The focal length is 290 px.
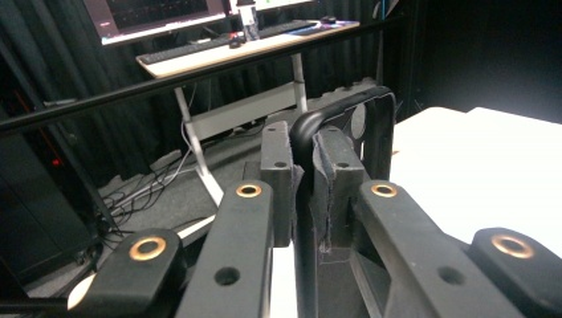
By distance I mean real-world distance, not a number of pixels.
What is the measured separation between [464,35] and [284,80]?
125.2 cm

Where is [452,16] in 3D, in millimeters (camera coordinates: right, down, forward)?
(762, -635, 1266)

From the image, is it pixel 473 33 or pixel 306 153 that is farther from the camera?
pixel 473 33

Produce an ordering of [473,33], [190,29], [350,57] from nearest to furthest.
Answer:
[473,33], [190,29], [350,57]

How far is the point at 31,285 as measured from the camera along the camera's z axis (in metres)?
1.303

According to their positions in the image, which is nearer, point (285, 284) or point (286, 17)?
point (285, 284)

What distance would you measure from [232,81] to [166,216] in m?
1.002

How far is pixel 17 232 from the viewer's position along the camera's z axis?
1.135 meters

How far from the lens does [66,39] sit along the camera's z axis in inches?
60.46

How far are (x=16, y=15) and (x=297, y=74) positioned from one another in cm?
146.0

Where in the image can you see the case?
(371, 119)

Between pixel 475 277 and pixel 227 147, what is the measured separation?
2.140 m

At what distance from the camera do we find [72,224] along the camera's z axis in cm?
124.9

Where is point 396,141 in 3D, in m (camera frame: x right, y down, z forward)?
(0.236, -0.037, 0.583)

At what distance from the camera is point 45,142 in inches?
45.28

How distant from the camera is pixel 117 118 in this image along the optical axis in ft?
5.892

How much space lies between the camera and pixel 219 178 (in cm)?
180.9

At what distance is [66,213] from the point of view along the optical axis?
1.216 meters
